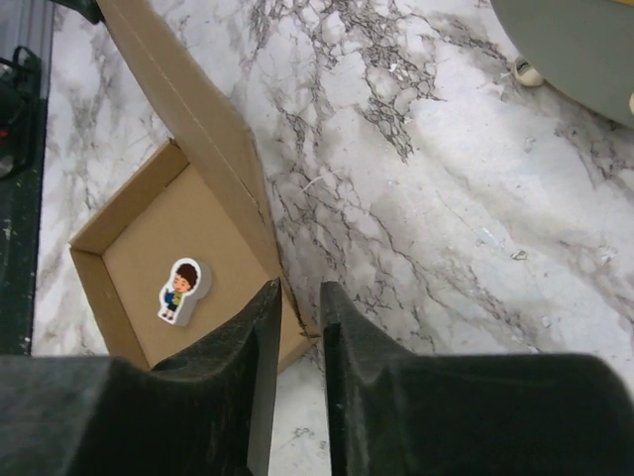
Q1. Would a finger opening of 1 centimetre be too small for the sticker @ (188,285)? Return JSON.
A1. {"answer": true}

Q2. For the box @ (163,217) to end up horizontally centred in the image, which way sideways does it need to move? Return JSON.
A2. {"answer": "right"}

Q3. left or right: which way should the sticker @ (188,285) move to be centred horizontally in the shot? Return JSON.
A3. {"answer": "right"}

